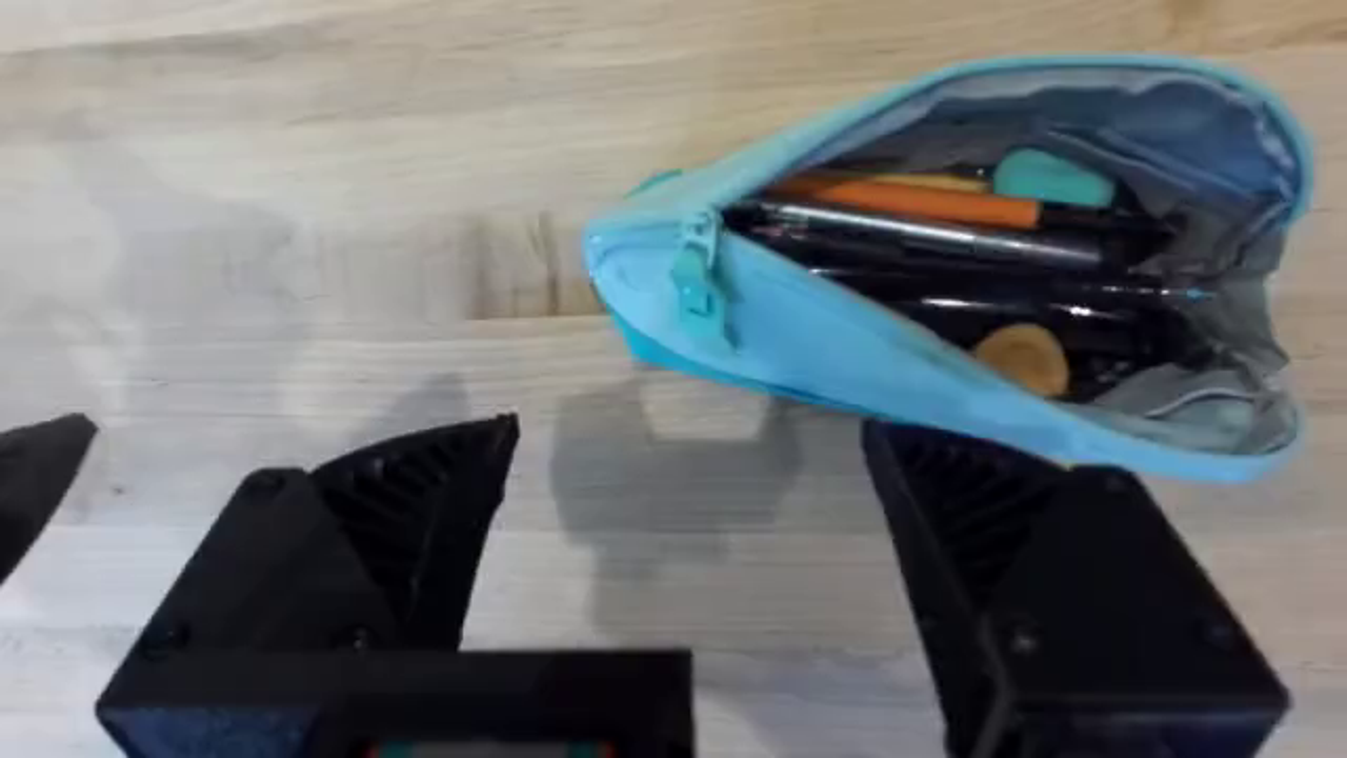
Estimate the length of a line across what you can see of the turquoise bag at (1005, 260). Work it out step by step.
Physical size ≈ 22.0 cm
Edge pixels: (585, 243), (1271, 272)
Size in pixels = √((1271 - 585)² + (272 - 243)²) = 687 px
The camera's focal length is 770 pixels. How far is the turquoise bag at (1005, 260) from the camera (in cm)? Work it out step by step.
Depth = focal length × physical size / size in pixels = 770 × 22.0 / 687 = 24.7 cm
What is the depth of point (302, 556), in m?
0.150
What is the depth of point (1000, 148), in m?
0.272
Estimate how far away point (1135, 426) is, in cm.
22.0
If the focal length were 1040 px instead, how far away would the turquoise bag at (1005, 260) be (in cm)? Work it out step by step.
Depth = focal length × physical size / size in pixels = 1040 × 22.0 / 687 = 33.3 cm
